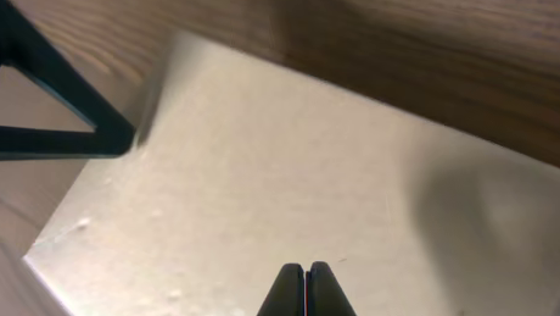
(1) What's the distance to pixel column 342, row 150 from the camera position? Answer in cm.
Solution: 15.3 cm
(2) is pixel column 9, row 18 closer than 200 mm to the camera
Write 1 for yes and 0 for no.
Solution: 1
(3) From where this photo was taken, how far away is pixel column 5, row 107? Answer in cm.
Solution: 50.1 cm
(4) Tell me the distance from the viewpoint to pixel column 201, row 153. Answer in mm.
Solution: 176 mm
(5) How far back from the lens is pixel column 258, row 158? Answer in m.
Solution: 0.165 m
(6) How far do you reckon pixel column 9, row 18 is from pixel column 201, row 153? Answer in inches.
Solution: 3.4 in
